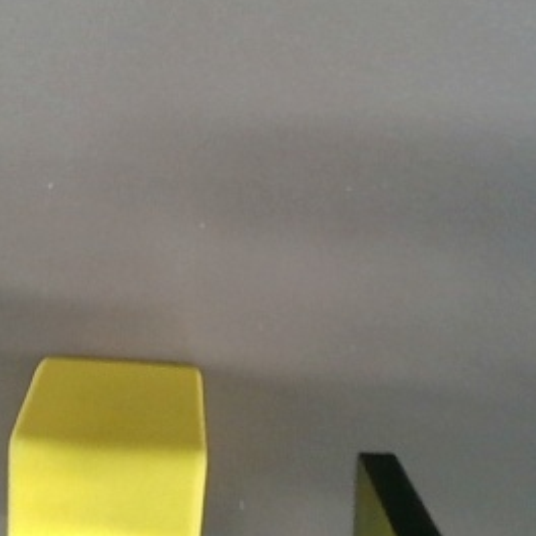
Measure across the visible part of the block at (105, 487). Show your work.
Real span: about 5.0 cm
Endpoints: (9, 482), (205, 493)
Apparent span = sqrt((205 - 9)^2 + (493 - 482)^2) = 196 px
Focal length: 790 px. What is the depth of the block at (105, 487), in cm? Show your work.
Distance from the camera = focal length * real span / apparent span = 790 * 5.0 / 196 = 20.2 cm
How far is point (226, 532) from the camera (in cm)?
25.4
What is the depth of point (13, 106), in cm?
22.4
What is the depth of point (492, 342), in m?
0.237
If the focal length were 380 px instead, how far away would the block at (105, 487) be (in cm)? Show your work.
Distance from the camera = focal length * real span / apparent span = 380 * 5.0 / 196 = 9.7 cm
